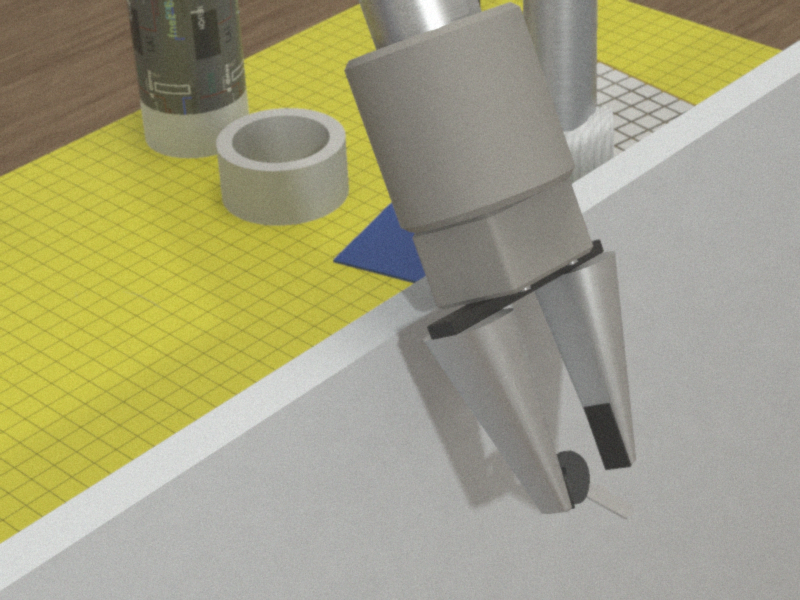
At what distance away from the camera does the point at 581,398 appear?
30.10 inches

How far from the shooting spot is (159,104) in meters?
1.457

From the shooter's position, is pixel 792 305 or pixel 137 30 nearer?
pixel 792 305

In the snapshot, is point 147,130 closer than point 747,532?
No

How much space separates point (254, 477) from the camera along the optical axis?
2.341ft

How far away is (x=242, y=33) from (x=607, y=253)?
110.66 inches

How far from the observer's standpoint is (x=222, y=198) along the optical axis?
1416mm

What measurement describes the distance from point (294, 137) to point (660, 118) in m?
0.296

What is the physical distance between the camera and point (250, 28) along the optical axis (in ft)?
11.545

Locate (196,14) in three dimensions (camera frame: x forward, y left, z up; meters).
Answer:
(1.410, 0.158, 0.222)

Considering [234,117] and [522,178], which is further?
[234,117]

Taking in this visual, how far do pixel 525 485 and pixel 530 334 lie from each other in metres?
0.117

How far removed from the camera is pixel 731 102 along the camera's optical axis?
90.5cm

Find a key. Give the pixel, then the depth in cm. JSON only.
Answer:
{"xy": [584, 487], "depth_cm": 74.2}

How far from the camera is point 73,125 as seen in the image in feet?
10.552

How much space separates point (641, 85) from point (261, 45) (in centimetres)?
201.8

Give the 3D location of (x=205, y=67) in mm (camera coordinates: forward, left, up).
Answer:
(1436, 154, 184)

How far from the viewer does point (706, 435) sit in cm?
100.1
